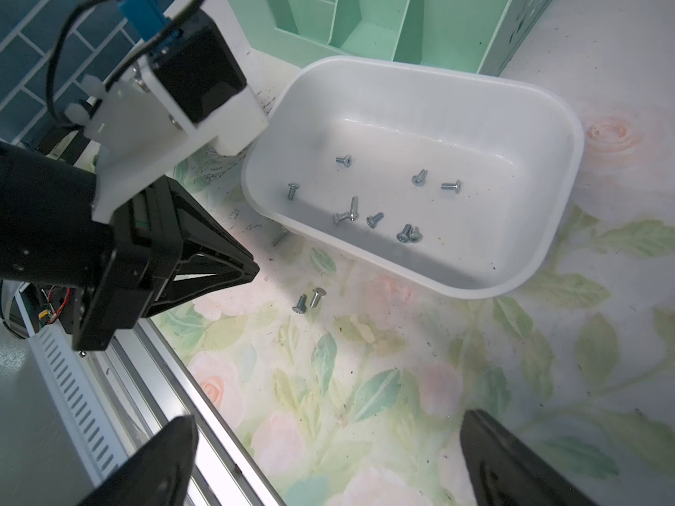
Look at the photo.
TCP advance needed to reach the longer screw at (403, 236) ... 185mm
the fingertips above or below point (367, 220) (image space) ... below
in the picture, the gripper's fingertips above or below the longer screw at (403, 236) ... below
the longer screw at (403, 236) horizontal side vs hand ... right
